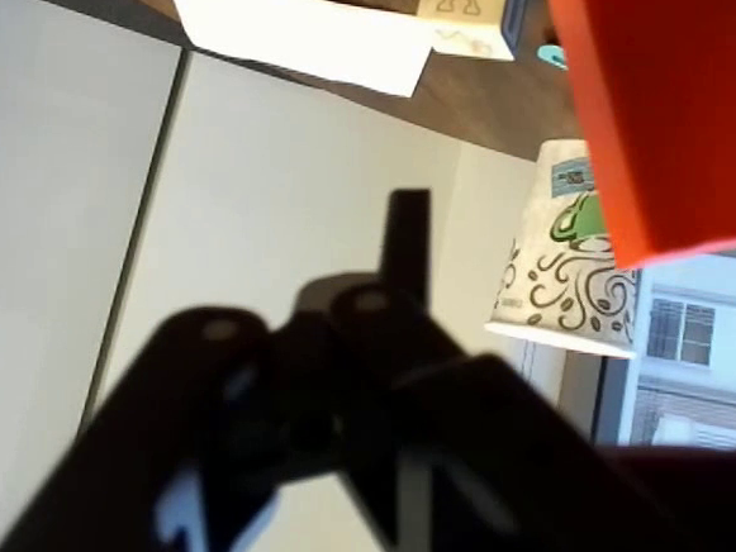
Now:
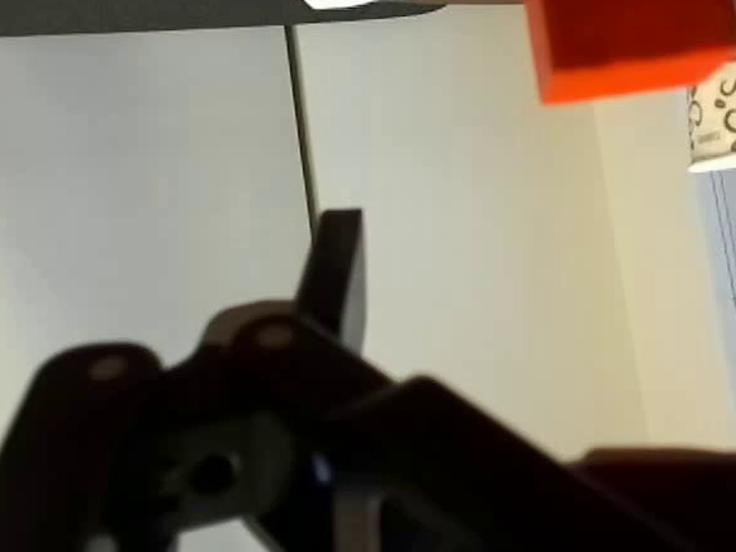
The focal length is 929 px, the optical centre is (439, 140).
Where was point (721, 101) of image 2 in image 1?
[534, 274]
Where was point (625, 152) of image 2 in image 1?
[457, 289]
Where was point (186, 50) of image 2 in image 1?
[76, 34]
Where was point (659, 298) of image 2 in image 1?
hidden
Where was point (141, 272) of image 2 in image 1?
out of view
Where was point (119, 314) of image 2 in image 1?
out of view
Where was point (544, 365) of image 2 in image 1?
hidden
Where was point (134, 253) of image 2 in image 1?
out of view
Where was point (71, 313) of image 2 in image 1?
out of view
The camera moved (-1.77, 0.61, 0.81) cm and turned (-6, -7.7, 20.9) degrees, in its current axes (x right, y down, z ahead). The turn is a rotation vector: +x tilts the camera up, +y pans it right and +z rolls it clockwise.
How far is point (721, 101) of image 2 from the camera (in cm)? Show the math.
In image 1: (534, 274)
Lens distortion: small
Without the rotation = (534, 274) rotated by (6, 7.7, -20.9) degrees = (684, 114)
Parallax in x = 684 - 721 = -37 px
Pixels from centre = 684 - 439 = 245 px
Depth = (focal length * move right - pixels from centre * move ahead) / parallax = (929 * (-1.77) - 245 * 0.81) / (-37) = (-1644.33 - 198.45) / (-37) = -1842.78 / (-37) = 49.8 cm
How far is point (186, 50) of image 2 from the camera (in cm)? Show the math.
In image 1: (76, 34)
Lens distortion: small
Without the rotation = (76, 34) rotated by (6, 7.7, -20.9) degrees = (178, 54)
Parallax in x = 178 - 186 = -8 px, too small to triangulate
Depth: about 167.2 cm
